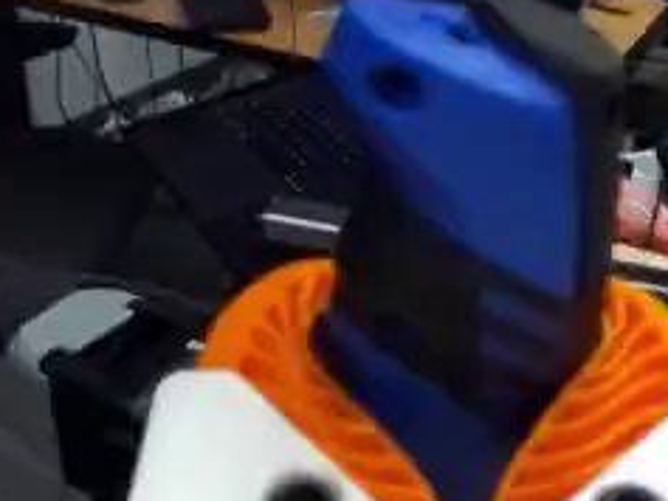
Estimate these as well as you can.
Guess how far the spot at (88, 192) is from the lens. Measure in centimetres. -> Depth: 186.4 cm.
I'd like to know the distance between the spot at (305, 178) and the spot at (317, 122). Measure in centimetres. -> My estimate is 12.8 cm.
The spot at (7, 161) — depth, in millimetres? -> Maybe 1948 mm.
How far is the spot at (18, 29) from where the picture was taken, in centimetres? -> 200.6 cm from the camera.
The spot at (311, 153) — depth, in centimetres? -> 105.2 cm.
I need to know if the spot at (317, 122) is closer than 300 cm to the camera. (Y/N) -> Y.
